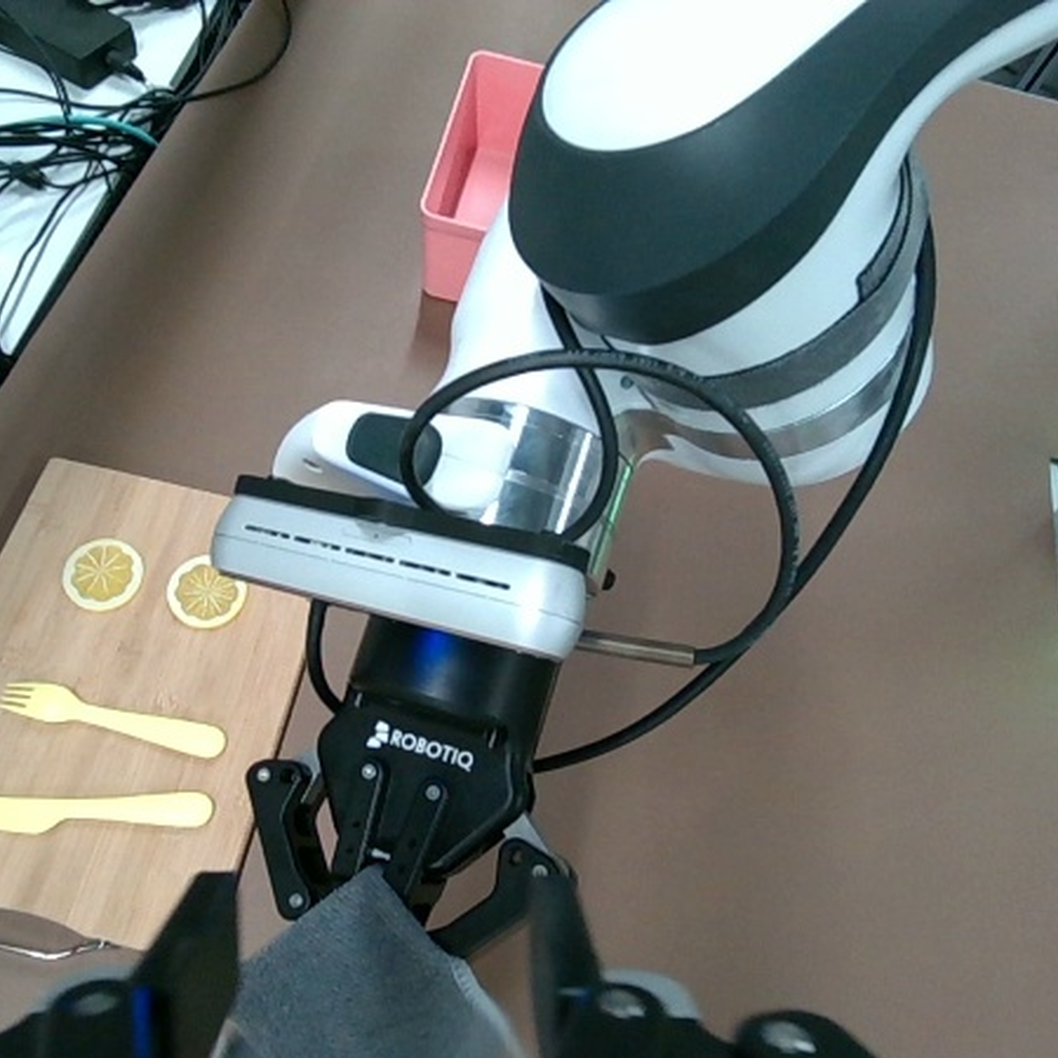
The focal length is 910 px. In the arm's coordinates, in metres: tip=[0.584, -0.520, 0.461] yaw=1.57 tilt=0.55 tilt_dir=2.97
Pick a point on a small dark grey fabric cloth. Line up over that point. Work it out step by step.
Small dark grey fabric cloth: at (363, 1023)
Where the gripper would land: (369, 959)
Error right in the image ≈ -0.001 m
Error up in the image ≈ -0.017 m
Image right, in the arm's axes = (cos(yaw), sin(yaw)) = (cos(1.57), sin(1.57)) = (0.001, 1.000)
Image up, in the arm's axes = (-sin(yaw), cos(yaw)) = (-1.000, 0.001)
Move = error right · image right + error up · image up = -0.001 · (0.001, 1.000) + (-0.017) · (-1.000, 0.001) = (0.017, -0.001) m
New position = tip + move = (0.584, -0.520) + (0.017, -0.001) = (0.601, -0.521) m
Distance to move = √(0.017² + (-0.001)²) = 0.017 m
Lined up to begin with (within 0.02 m)? 0.017 < 0.02, so yes
